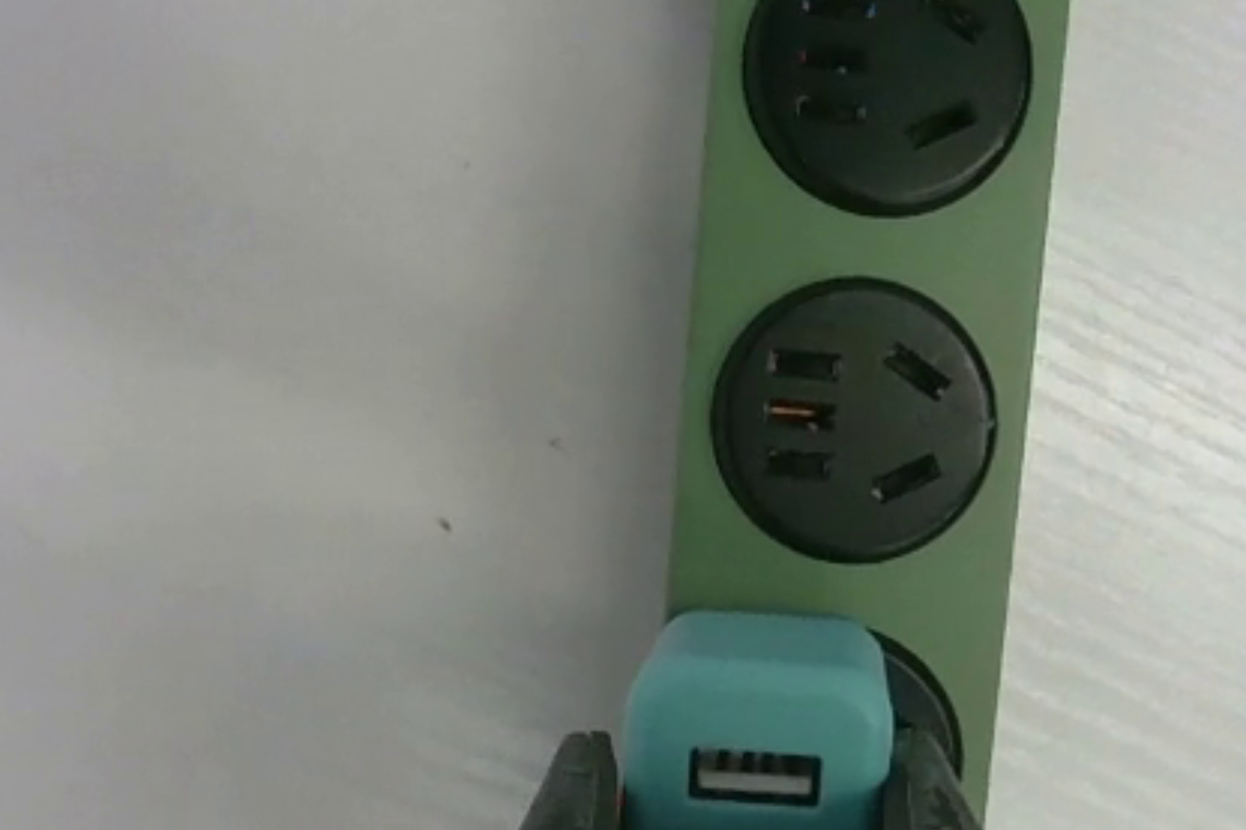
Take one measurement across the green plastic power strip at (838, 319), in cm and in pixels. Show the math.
True size ≈ 4.4 cm
Opposite edges: (693, 305), (1033, 339)
Size in pixels = √((1033 - 693)² + (339 - 305)²) = 342 px
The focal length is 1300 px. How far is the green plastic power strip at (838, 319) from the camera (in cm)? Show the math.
Distance = focal length · true size / size in pixels = 1300 · 4.4 / 342 = 16.7 cm
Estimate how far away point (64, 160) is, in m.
0.19
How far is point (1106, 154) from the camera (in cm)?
19.5
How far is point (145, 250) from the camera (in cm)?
18.9
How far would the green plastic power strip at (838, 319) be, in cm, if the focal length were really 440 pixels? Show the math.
Distance = focal length · true size / size in pixels = 440 · 4.4 / 342 = 5.7 cm
